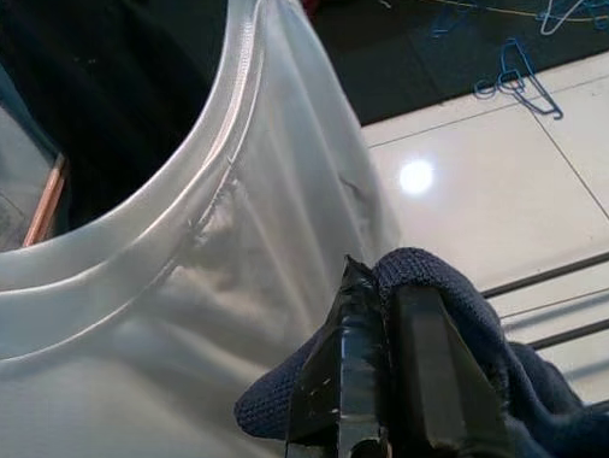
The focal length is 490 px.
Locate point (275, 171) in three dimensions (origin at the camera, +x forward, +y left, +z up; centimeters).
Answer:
(26.0, 1.5, 3.0)

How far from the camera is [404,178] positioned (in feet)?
3.516

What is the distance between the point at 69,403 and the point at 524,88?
1.204 meters

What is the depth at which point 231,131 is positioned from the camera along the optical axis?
0.223 m

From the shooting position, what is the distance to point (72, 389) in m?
0.155

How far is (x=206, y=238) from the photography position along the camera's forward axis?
0.203 metres

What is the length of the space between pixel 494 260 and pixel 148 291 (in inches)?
33.07

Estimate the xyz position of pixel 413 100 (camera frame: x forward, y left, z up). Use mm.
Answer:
(1192, -269, 315)

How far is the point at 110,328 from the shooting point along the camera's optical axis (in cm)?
16.7

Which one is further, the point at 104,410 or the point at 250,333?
the point at 250,333

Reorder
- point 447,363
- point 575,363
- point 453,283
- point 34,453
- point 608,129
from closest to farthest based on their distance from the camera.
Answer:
point 447,363 → point 453,283 → point 34,453 → point 575,363 → point 608,129

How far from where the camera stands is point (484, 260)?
913 millimetres

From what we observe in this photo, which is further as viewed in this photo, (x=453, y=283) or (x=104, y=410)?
(x=104, y=410)

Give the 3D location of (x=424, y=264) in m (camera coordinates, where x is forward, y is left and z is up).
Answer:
(0.095, -0.024, -0.007)

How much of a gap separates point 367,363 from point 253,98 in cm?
19.7

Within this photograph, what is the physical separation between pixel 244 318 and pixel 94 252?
7.9 cm

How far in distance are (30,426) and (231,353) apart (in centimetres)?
8.2

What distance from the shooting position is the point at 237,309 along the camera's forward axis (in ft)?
0.715

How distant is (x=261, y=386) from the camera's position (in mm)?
119

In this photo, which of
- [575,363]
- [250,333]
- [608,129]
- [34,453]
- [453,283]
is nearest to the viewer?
[453,283]

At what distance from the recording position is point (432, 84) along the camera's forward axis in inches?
47.38

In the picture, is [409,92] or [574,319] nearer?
[574,319]

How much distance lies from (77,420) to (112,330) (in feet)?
0.094
